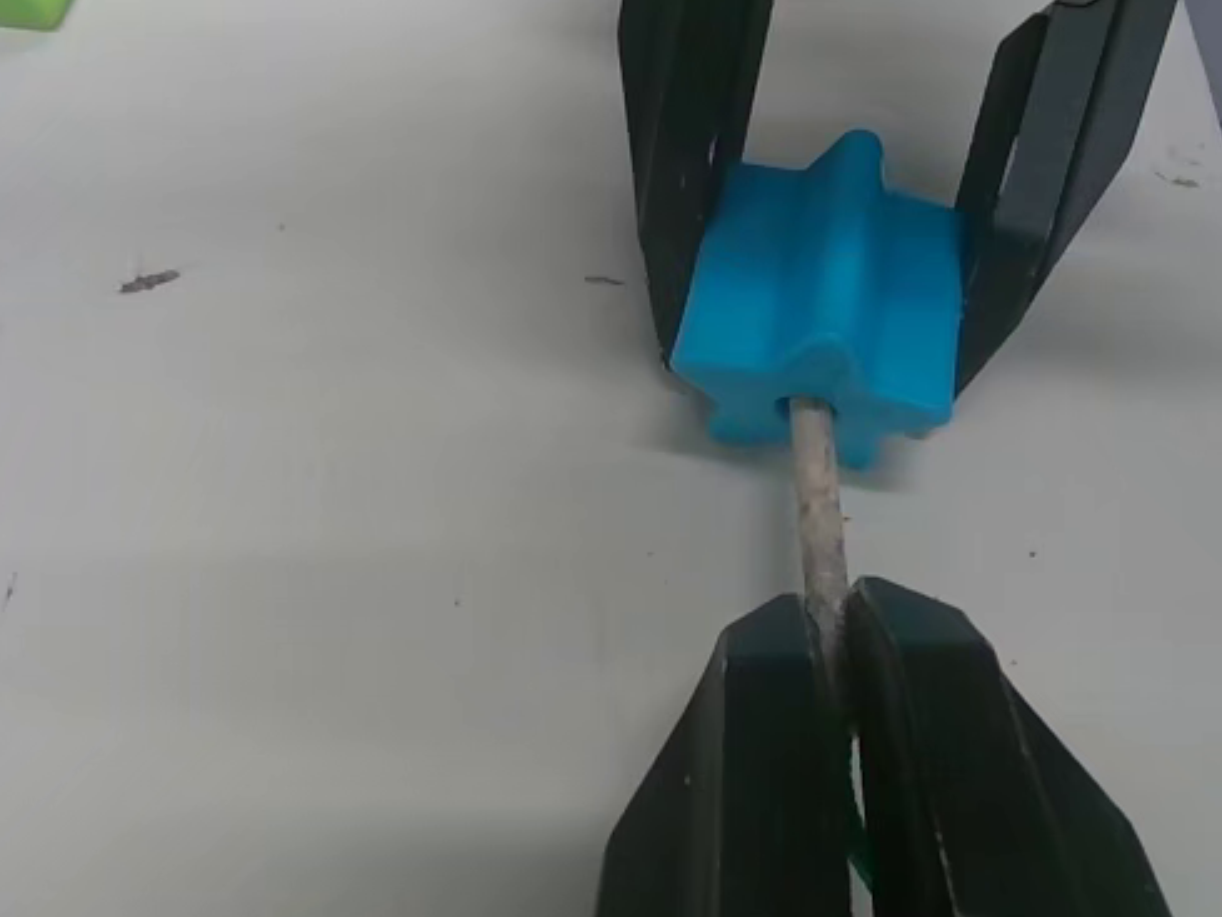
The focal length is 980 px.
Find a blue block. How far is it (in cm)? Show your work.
Location: (825, 293)
Edge pixels: (695, 267), (960, 318)
Apparent size = sqrt((960 - 695)^2 + (318 - 267)^2) = 270 px
Actual size: about 3.4 cm
Distance from the camera = focal length * actual size / apparent size = 980 * 3.4 / 270 = 12.3 cm
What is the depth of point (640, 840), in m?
0.068
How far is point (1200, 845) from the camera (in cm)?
11.6
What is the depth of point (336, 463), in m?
0.127
